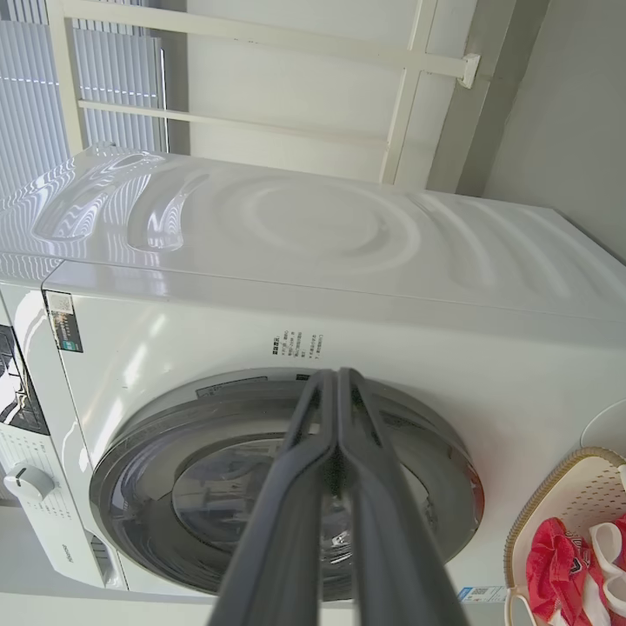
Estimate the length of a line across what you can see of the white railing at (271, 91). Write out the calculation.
Physical span ≈ 92.1 cm
Edges: (60, 91), (416, 91)
Span in the image = 416 − 60 = 356 px
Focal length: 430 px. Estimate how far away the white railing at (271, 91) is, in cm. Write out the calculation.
Depth = focal length × physical span / span in the image = 430 × 92.1 / 356 = 111.2 cm
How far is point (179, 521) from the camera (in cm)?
59.9
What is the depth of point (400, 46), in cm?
114.2
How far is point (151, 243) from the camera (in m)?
0.490
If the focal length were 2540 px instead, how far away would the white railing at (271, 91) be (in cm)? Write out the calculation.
Depth = focal length × physical span / span in the image = 2540 × 92.1 / 356 = 657.1 cm
